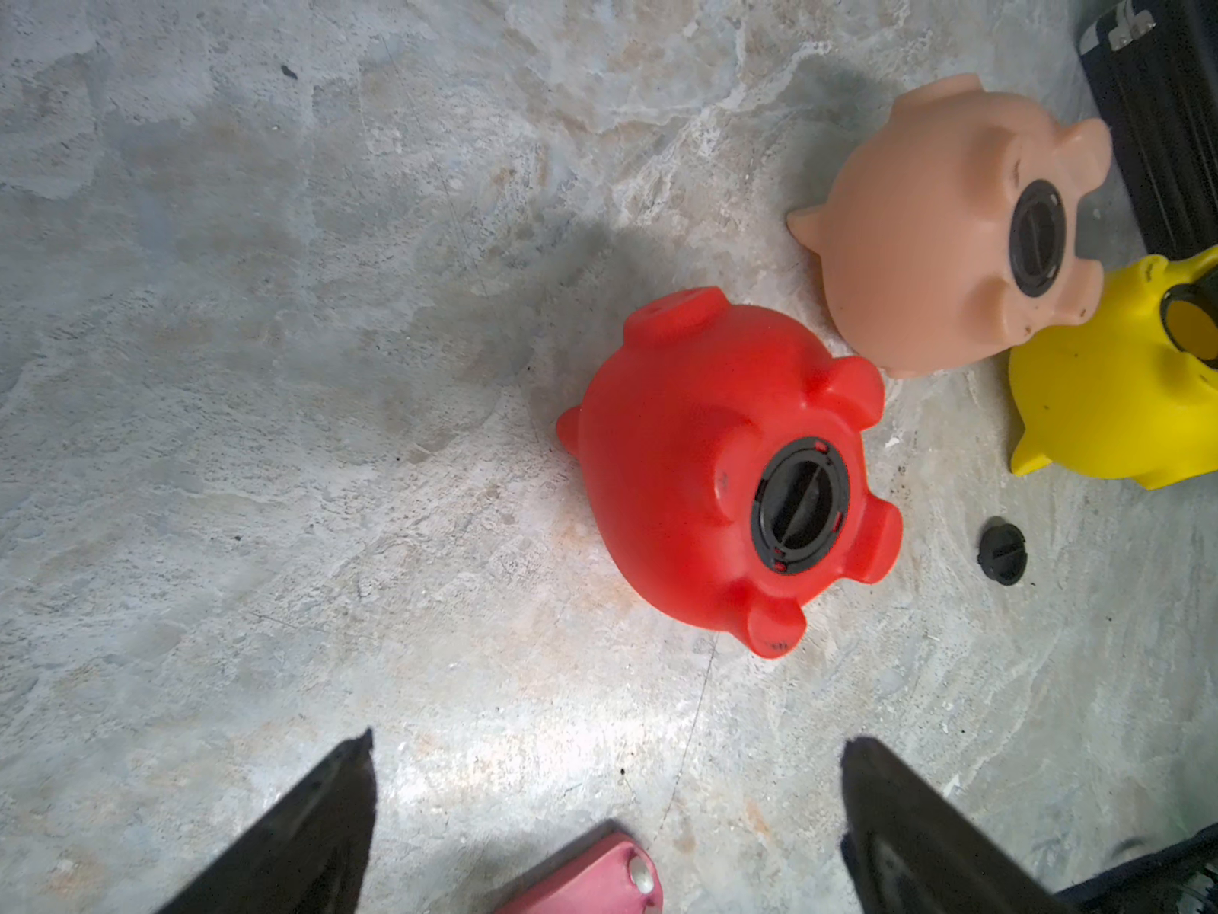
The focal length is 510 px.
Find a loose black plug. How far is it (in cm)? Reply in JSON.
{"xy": [1002, 551], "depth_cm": 33.3}
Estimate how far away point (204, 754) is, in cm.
18.7
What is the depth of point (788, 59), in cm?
29.0
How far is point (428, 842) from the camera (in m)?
0.21
